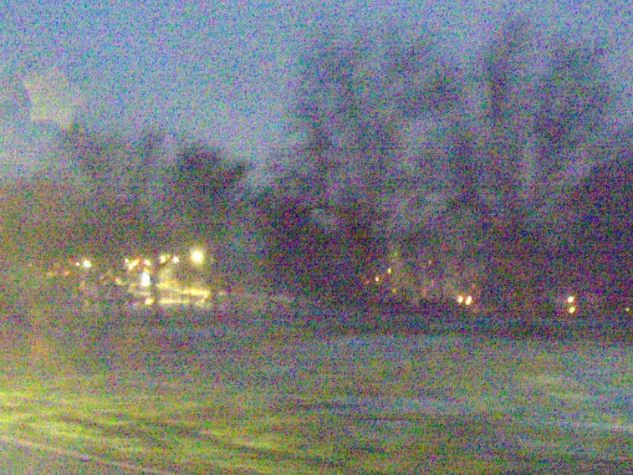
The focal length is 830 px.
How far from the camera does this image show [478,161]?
1071 inches

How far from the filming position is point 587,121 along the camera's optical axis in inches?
1046

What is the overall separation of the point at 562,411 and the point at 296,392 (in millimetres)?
3463

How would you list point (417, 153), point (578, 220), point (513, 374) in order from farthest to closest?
point (578, 220)
point (417, 153)
point (513, 374)

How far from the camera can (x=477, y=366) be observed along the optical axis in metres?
11.9

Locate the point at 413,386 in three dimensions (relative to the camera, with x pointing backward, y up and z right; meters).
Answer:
(-10.72, -1.87, 1.26)

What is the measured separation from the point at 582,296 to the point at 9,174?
4854 centimetres

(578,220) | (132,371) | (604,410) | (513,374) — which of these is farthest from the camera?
(578,220)

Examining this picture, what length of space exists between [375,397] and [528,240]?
1873 centimetres

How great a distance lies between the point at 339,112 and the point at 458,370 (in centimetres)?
1687

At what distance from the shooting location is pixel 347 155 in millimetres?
29300

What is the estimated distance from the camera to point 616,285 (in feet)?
239

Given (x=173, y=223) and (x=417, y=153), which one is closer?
(x=417, y=153)

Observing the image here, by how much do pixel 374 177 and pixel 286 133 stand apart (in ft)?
12.8

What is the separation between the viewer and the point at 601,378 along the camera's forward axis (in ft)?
35.3

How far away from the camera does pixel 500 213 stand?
26877mm

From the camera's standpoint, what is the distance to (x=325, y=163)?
28.2m

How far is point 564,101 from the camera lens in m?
26.7

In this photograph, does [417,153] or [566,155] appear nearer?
[417,153]

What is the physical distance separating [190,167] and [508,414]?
2990cm

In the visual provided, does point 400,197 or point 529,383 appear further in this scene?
point 400,197

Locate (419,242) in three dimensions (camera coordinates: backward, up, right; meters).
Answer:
(-29.73, -0.17, 3.66)

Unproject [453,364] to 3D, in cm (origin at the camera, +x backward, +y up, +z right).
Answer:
(-1231, -182, 203)
